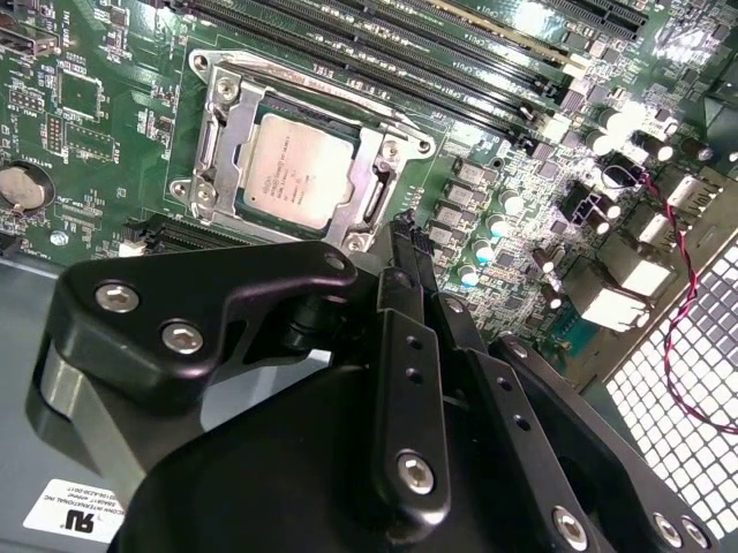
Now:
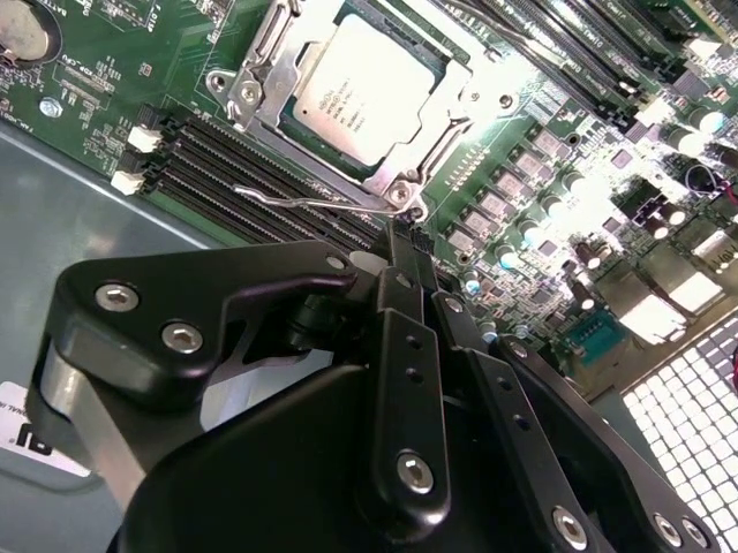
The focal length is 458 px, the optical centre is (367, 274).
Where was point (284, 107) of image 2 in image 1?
[235, 198]
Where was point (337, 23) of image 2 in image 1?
[258, 123]
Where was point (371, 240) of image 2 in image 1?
hidden
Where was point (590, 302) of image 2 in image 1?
[558, 301]
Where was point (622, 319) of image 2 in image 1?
[583, 314]
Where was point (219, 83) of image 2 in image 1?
[182, 189]
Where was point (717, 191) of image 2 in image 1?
[639, 184]
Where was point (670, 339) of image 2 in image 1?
[637, 324]
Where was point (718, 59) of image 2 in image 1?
[608, 64]
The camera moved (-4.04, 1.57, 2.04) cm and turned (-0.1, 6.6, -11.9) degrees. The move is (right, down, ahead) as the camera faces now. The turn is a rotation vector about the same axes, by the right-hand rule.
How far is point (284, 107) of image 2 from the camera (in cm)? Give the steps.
Same point in image 1: (235, 198)
Lens distortion: small
Corrected for the turn = (235, 198) rotated by (0.1, -6.6, 11.9) degrees = (196, 162)
Parallax in x = 196 - 284 = -88 px
Pixels from centre = 196 - 367 = -171 px
Depth = (focal length * move right - pixels from centre * move ahead) / parallax = (458 * (-4.04) - (-171) * 2.04) / (-88) = (-1850.32 - (-348.84)) / (-88) = -1501.48 / (-88) = 17.1 cm
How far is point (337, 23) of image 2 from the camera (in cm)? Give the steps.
Same point in image 1: (258, 123)
Lens distortion: small
Corrected for the turn = (258, 123) rotated by (0.1, -6.6, 11.9) degrees = (236, 92)
Parallax in x = 236 - 337 = -101 px
Pixels from centre = 236 - 367 = -131 px
Depth = (focal length * move right - pixels from centre * move ahead) / parallax = (458 * (-4.04) - (-131) * 2.04) / (-101) = (-1850.32 - (-267.24)) / (-101) = -1583.08 / (-101) = 15.7 cm
